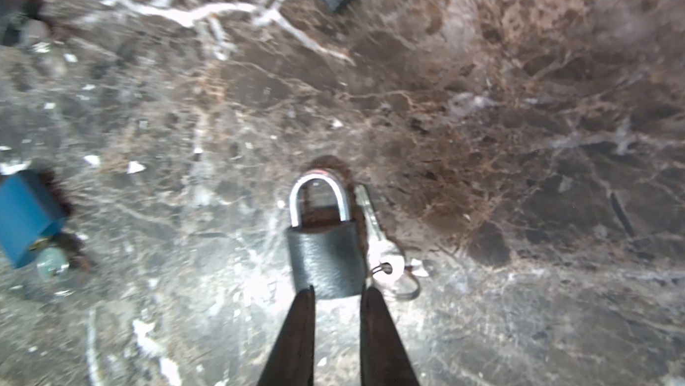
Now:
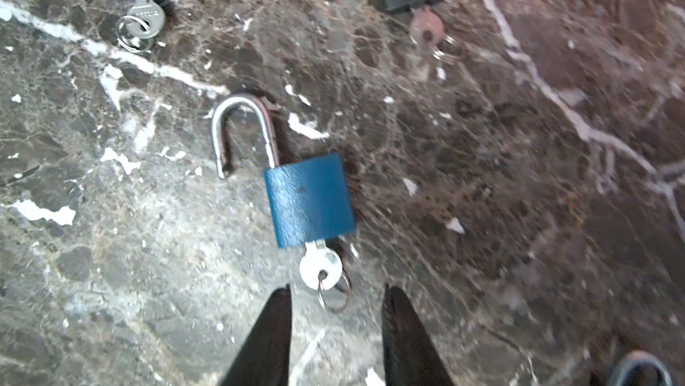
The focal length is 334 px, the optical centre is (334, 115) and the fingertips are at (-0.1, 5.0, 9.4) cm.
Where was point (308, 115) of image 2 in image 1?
[10, 157]
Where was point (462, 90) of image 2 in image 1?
[90, 58]
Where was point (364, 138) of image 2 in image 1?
[49, 147]
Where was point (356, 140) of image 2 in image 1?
[45, 152]
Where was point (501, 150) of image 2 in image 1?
[137, 83]
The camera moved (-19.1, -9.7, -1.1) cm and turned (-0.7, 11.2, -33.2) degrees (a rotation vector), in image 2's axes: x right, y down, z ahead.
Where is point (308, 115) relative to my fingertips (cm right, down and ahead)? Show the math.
In image 1: (10, 157)
Lens distortion: small
Without the rotation = (10, 157) rotated by (0.7, -11.2, 33.2) degrees = (-104, -90)
Parallax in x = -104 - 308 = -412 px
Pixels from centre = -104 - 334 = -438 px
Depth = (focal length · move right - pixels from centre · move ahead) / parallax = (334 · (-19.1) - (-438) · (-1.1)) / (-412) = (-6379.4 - 481.8) / (-412) = -6861.2 / (-412) = 16.7 cm
Right of the camera = (x - centre x) · depth / focal length = (308 - 334) · 16.7 / 334 = -1.3 cm
Down from the camera = (y - centre y) · depth / focal length = (115 - 115) · 16.7 / 334 = 0.0 cm
Offset = (right, down, depth) - fingertips = (-1.3, 0.0, 16.7) - (-0.1, 5.0, 9.4) = (-1.2, -5.0, 7.3) cm
If I closed now, would that point be between the fingertips? no
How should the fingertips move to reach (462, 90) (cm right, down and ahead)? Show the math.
In image 1: (90, 58)
Lens distortion: small
Without the rotation = (90, 58) rotated by (0.7, -11.2, 33.2) degrees = (65, -122)
Parallax in x = 65 - 462 = -397 px
Pixels from centre = 65 - 334 = -269 px
Depth = (focal length · move right - pixels from centre · move ahead) / parallax = (334 · (-19.1) - (-269) · (-1.1)) / (-397) = (-6379.4 - 295.9) / (-397) = -6675.3 / (-397) = 16.8 cm
Right of the camera = (x - centre x) · depth / focal length = (462 - 334) · 16.8 / 334 = 6.4 cm
Down from the camera = (y - centre y) · depth / focal length = (90 - 115) · 16.8 / 334 = -1.3 cm
Offset = (right, down, depth) - fingertips = (6.4, -1.3, 16.8) - (-0.1, 5.0, 9.4) = (6.5, -6.3, 7.4) cm
If I closed now, would that point be between the fingertips? no
